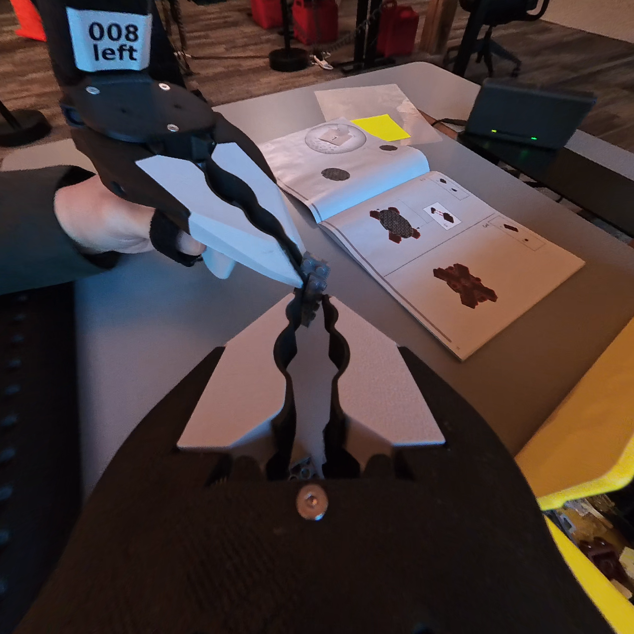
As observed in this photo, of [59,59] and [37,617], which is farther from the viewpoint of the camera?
[59,59]

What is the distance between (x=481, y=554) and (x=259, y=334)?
82 mm

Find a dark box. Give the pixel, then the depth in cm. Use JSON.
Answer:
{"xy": [528, 110], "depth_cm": 34.5}

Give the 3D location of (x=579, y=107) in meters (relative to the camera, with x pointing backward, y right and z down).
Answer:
(-0.322, 0.318, -0.254)

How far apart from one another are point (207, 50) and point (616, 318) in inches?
161.70

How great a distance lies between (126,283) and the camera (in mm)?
250

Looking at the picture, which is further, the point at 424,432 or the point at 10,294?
the point at 10,294

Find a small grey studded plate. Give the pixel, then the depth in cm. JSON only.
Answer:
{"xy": [313, 279], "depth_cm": 14.1}

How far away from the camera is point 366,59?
7.977 feet

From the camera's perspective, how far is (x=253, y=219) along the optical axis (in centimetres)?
15.8

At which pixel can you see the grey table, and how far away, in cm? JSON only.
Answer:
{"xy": [155, 326], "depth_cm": 22.5}

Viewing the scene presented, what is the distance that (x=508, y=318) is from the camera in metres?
0.224

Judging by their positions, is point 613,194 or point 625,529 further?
point 613,194

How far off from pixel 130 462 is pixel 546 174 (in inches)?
18.76

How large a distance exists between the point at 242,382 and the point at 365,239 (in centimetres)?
22.7

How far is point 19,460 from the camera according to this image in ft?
0.506

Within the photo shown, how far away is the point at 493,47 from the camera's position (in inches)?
87.37

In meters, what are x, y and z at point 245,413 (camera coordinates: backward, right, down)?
(-0.071, -0.019, 0.026)

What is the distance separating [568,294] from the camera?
236 millimetres

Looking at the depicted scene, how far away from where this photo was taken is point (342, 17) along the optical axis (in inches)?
133.07

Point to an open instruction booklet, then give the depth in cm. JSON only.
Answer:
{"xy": [429, 240], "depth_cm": 27.4}
